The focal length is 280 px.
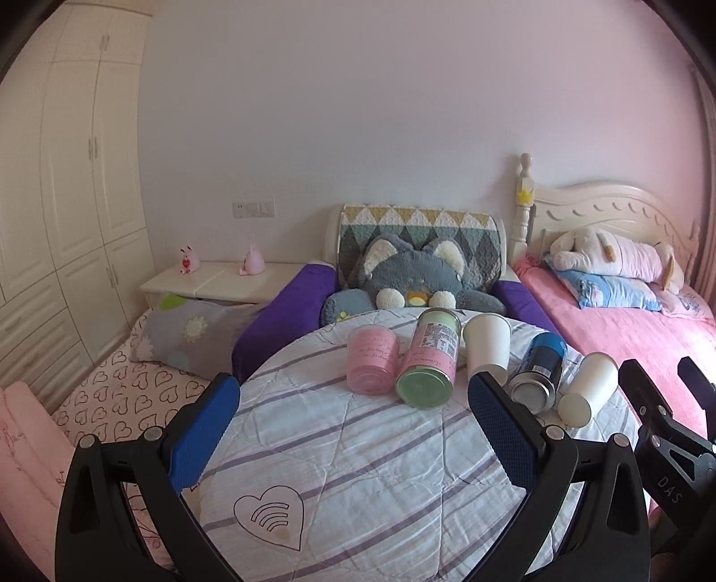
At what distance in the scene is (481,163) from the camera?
1.02 m

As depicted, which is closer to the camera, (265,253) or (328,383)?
(328,383)

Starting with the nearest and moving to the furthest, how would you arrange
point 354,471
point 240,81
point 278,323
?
1. point 354,471
2. point 278,323
3. point 240,81

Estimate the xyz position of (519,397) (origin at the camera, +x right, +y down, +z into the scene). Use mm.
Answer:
(195, 119, 261)

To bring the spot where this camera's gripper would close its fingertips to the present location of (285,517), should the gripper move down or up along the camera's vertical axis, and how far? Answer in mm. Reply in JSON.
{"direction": "down", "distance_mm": 154}

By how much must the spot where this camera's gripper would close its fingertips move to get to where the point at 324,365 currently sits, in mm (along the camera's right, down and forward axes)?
(-37, 60, 232)

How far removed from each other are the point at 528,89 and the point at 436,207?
2.562 ft

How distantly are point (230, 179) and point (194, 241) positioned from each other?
1.551 ft

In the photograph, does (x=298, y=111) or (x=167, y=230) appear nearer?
(x=298, y=111)

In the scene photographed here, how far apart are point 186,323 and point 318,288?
0.57 metres

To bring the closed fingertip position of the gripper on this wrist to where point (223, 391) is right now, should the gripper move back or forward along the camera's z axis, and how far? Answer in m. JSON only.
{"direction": "back", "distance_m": 0.038}

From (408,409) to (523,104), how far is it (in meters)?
1.33

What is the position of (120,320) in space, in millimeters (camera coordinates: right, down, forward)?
(-1511, 166, 1324)

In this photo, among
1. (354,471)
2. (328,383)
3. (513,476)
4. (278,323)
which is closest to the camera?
(513,476)

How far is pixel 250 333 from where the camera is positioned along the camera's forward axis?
2.234ft

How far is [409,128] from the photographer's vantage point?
40.05 inches

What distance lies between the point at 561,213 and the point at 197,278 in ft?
6.05

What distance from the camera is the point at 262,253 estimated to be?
1.41 metres

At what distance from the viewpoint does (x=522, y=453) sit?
6.1 cm

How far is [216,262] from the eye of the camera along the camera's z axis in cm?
148.9

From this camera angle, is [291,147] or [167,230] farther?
[167,230]

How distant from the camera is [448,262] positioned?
0.93 m

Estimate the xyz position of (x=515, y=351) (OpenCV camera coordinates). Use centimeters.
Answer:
(25.5, 8.8, 36.7)

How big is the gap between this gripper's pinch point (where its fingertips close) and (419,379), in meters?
0.17

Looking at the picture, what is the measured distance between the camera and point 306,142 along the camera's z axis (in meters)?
1.12

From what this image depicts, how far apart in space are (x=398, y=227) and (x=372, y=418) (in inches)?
34.77

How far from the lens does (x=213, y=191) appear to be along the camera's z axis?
1.31 meters
